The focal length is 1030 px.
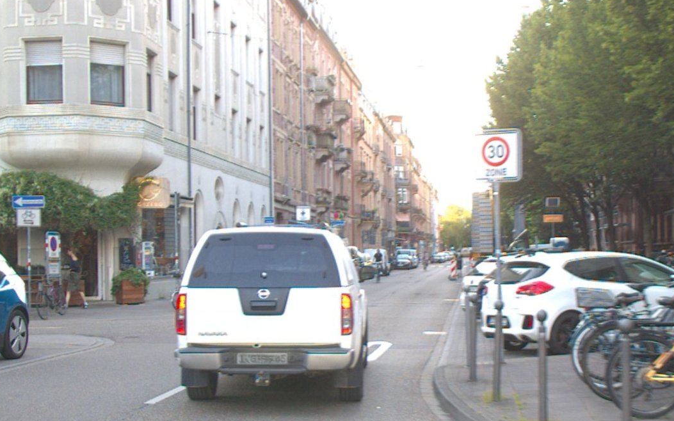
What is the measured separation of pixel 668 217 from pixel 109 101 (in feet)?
104

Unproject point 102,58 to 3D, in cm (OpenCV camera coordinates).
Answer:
(-672, -413, 2986)

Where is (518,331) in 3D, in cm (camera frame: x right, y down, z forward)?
(266, 169, 1506)

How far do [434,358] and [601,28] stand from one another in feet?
35.6

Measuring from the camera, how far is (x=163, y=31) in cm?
3512

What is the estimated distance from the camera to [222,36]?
142 ft

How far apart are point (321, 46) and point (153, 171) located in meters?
41.4

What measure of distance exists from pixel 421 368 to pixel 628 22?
13361mm

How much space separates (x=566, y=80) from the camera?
1177 inches

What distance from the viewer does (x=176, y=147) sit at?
36.2m

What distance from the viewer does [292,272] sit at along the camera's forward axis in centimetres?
1126

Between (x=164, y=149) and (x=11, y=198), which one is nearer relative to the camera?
(x=11, y=198)

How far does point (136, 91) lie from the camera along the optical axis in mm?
30221

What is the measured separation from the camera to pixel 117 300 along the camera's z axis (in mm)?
30849

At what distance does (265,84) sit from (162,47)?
57.2ft

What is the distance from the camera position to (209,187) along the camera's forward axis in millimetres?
40551

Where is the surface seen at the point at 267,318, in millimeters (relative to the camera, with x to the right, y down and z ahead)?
(-648, 959, 9651)

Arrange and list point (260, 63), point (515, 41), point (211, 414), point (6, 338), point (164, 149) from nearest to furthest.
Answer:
point (211, 414), point (6, 338), point (164, 149), point (515, 41), point (260, 63)

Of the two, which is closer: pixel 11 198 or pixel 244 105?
pixel 11 198

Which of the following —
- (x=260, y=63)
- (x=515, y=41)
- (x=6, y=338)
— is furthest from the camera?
(x=260, y=63)

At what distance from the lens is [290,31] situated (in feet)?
197

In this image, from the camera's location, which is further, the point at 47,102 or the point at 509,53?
the point at 509,53

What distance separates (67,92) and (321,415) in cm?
2119
